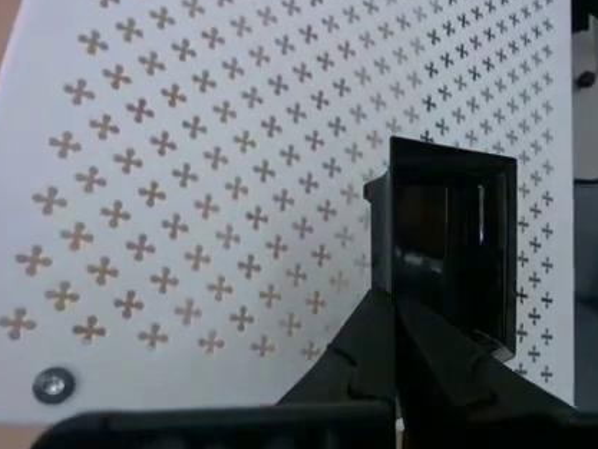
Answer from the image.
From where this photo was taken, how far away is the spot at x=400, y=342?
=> 3.3 in
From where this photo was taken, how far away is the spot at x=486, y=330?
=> 5.3 in
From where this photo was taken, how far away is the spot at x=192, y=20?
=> 6.1 in
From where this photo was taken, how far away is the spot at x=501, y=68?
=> 8.3 in
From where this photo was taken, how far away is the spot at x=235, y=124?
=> 6.1 in
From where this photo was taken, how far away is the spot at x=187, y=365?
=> 5.4 in
